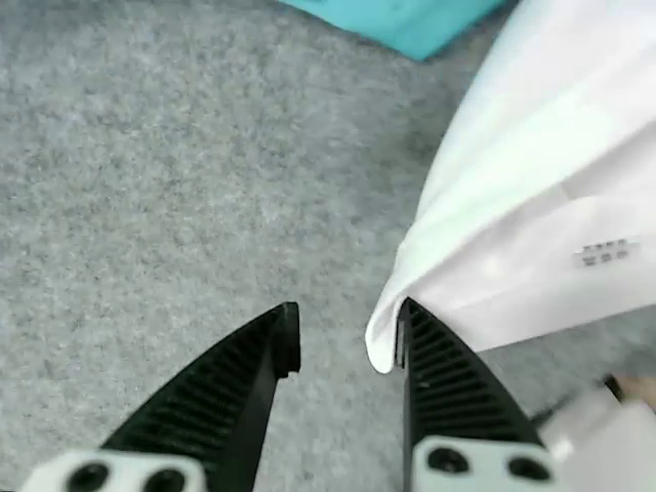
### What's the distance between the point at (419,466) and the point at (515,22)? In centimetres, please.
Roughly 12.8 cm.

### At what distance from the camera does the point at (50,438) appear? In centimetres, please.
23.9 cm from the camera.

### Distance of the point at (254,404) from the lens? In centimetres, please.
Its depth is about 9.9 cm.

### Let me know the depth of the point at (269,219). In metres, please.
About 0.179 m from the camera.

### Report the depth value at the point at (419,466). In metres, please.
About 0.071 m.

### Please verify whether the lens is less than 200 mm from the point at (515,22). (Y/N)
Y

